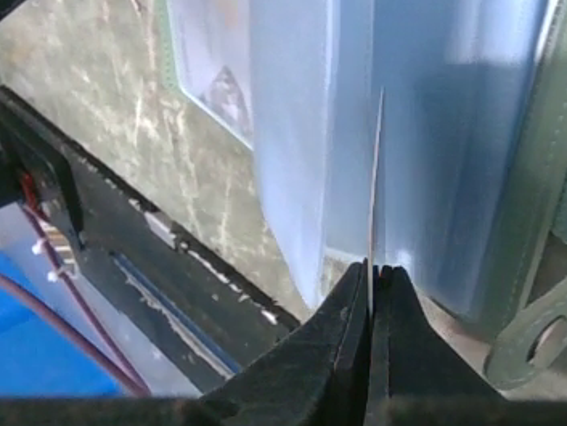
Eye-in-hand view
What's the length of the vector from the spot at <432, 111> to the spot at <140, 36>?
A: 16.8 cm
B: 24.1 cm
A
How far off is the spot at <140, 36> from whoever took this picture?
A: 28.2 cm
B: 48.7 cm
A
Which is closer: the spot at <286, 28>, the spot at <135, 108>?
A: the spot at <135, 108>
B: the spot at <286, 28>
B
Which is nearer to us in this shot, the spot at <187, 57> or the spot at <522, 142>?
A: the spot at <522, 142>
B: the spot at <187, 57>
A
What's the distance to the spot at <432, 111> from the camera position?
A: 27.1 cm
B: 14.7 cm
B
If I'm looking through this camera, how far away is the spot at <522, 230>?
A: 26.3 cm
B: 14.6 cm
B
